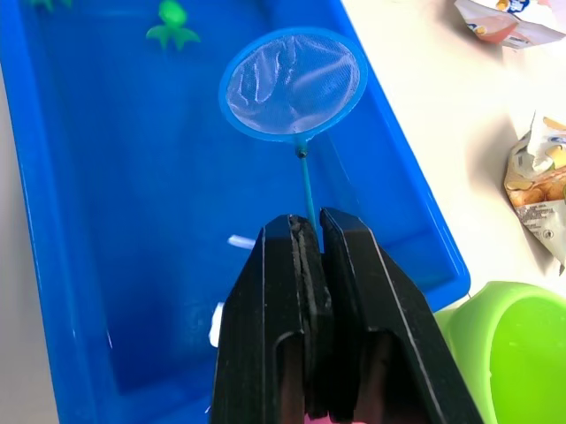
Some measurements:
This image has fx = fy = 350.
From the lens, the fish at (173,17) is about 22cm away.
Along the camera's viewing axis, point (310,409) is 6cm out.
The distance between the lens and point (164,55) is 22cm.
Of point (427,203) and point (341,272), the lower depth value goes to point (341,272).
